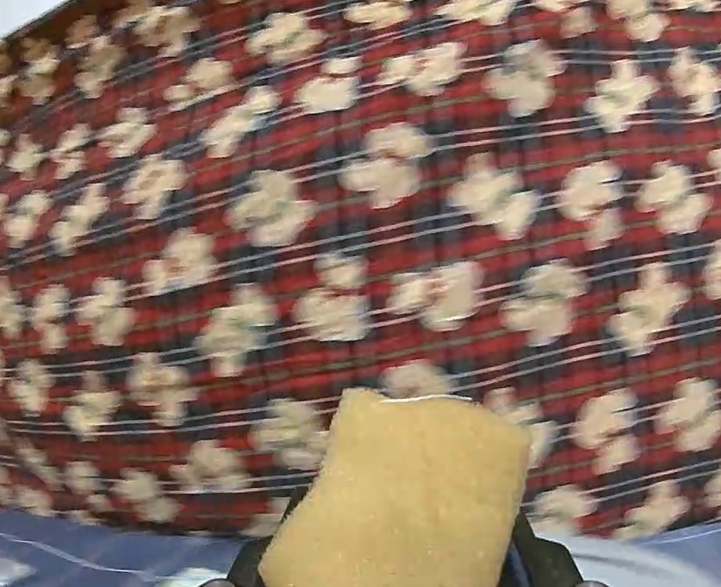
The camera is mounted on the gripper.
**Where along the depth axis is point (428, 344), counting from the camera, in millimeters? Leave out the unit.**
414

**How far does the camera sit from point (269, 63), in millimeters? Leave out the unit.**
468

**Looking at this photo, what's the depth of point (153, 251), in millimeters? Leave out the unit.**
451

